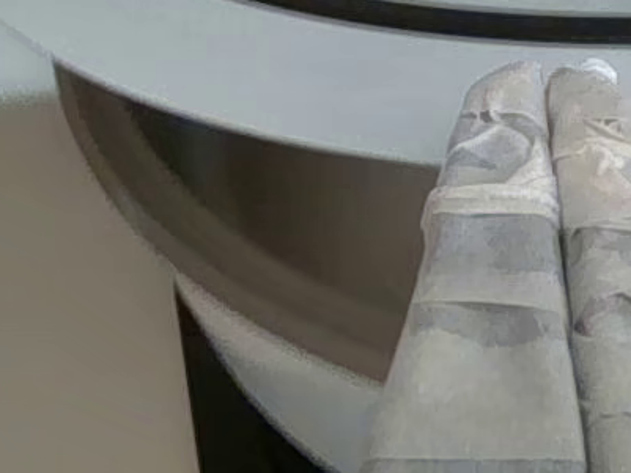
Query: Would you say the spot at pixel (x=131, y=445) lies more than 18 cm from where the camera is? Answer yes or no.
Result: yes
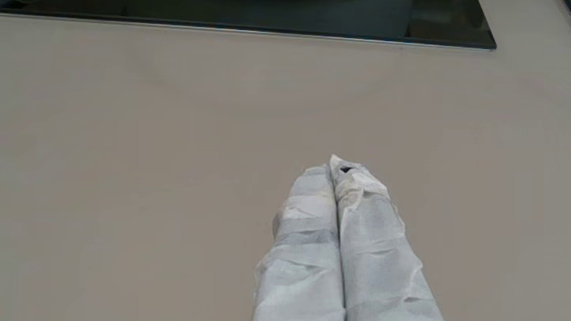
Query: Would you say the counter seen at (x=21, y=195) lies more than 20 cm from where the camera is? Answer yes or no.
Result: yes
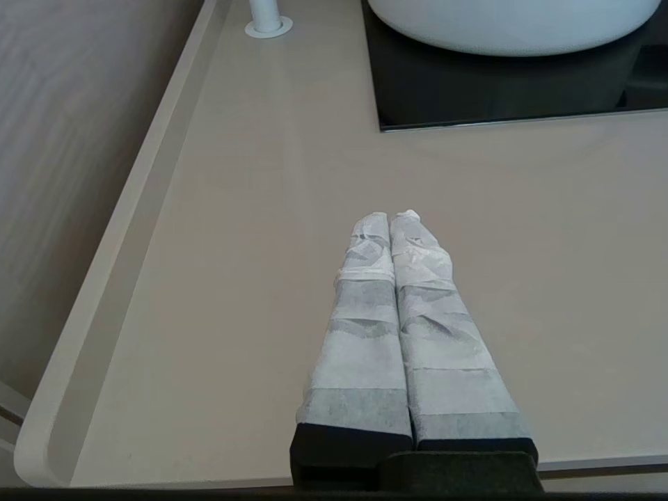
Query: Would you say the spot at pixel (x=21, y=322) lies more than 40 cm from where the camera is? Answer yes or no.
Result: no
